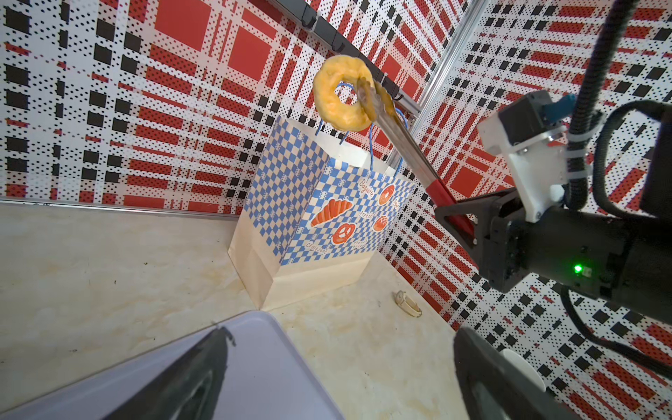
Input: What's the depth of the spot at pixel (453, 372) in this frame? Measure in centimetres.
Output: 49.7 centimetres
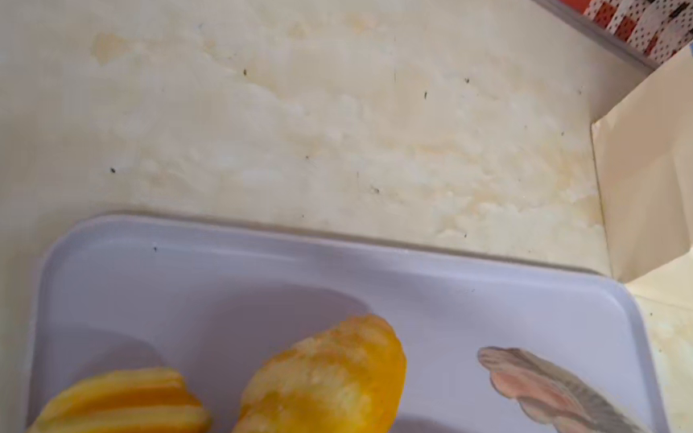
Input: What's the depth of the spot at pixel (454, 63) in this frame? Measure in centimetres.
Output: 43.9 centimetres
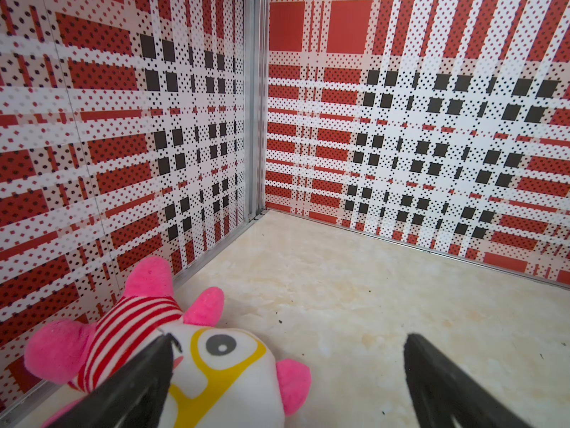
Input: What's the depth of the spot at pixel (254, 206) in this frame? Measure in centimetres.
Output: 58.5 centimetres
